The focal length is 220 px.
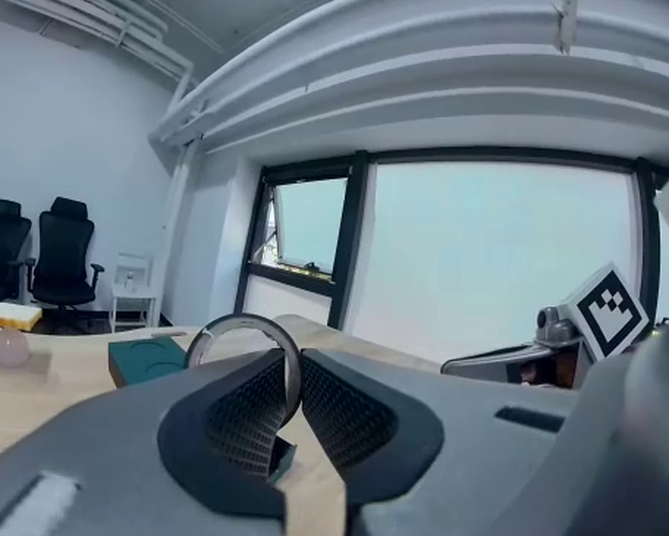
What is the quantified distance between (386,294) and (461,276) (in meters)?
0.429

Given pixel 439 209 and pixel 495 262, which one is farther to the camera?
pixel 439 209

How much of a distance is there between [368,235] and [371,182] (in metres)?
0.347

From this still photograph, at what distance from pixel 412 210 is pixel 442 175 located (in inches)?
10.75

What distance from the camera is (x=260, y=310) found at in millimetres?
1807

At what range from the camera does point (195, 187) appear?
1909 millimetres

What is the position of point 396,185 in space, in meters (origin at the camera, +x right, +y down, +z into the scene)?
(0.400, -0.505, 1.328)

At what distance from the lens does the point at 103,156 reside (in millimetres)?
1245

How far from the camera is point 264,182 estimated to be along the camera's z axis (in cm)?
177.7

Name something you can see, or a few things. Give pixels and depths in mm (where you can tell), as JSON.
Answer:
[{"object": "teal box", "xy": [154, 354], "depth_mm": 356}, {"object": "thin silver ring", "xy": [244, 331]}]

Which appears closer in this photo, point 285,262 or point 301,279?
point 301,279

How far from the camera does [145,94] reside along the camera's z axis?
1392mm

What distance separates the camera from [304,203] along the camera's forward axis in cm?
180.1

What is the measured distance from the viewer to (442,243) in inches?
47.34

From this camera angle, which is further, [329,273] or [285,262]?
[285,262]

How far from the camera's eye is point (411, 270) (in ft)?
4.187

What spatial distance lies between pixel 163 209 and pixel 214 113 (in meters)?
1.336

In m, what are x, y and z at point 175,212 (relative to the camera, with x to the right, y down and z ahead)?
(-1.480, -0.504, 1.700)
